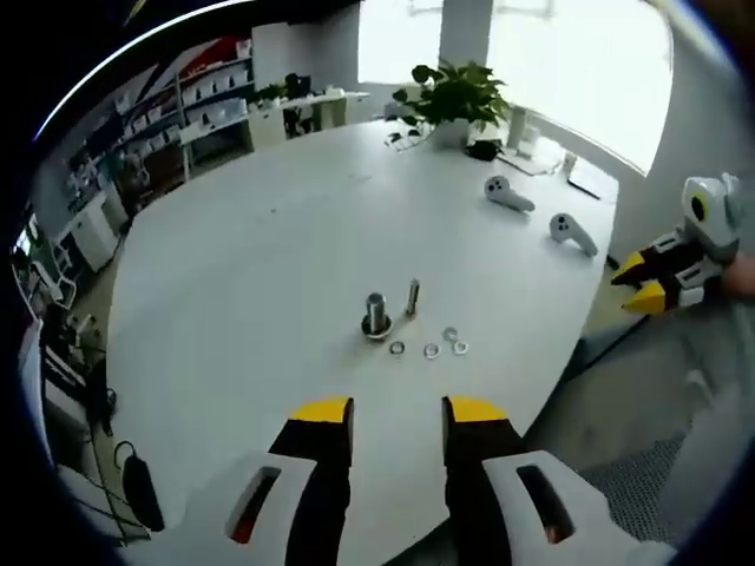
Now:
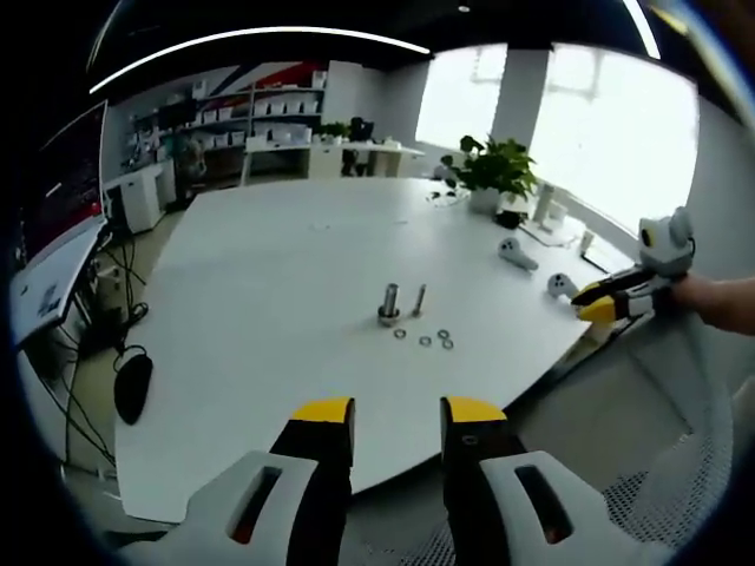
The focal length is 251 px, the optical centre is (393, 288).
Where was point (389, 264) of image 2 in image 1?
[363, 238]
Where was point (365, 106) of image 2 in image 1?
[297, 62]
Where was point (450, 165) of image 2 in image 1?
[404, 101]
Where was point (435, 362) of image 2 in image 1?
[448, 375]
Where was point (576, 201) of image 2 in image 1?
[544, 119]
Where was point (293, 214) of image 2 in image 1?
[234, 204]
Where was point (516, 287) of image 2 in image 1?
[514, 235]
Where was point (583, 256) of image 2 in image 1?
[569, 181]
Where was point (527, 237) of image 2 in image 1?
[508, 168]
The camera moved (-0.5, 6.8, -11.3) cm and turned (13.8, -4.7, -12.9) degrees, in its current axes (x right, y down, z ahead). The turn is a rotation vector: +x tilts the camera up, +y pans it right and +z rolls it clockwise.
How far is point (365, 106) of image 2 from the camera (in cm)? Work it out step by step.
Match in image 1: (297, 62)
Lens distortion: too large to triangulate
Depth by eye: about 424.2 cm
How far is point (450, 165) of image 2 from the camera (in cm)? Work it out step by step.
Match in image 1: (404, 101)
Lens distortion: too large to triangulate
Depth by eye: about 94.3 cm
